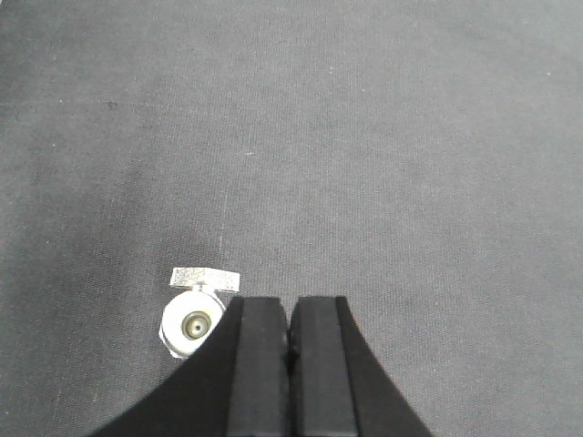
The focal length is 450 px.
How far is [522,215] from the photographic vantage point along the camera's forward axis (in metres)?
0.392

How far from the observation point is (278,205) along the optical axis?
37.4cm

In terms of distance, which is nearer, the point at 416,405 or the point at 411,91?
the point at 416,405

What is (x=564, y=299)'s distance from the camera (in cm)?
36.5

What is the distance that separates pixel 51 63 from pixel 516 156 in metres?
0.436

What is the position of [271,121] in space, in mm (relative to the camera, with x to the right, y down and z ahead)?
(-9, -70, 407)

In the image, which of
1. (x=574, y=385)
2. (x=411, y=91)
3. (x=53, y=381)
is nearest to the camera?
(x=53, y=381)

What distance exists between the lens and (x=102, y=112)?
400mm

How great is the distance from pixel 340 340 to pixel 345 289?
0.265 meters

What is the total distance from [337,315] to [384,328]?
262mm

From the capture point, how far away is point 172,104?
40.8cm

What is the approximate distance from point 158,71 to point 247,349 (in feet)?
1.246

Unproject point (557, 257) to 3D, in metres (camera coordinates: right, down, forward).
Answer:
(0.231, 0.049, 0.379)

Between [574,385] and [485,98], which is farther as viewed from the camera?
[485,98]

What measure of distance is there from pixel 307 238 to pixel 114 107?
0.208m

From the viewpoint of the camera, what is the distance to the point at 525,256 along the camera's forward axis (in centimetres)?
37.7

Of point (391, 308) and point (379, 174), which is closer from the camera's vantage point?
point (391, 308)

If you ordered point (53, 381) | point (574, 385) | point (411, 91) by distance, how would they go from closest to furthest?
point (53, 381) → point (574, 385) → point (411, 91)

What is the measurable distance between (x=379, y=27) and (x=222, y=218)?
10.23 inches

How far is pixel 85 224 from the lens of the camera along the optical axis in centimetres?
35.9

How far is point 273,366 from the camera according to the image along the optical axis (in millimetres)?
83

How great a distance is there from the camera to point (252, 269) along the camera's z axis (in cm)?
35.2

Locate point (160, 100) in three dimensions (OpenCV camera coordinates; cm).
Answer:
(-10.9, -8.9, 40.8)
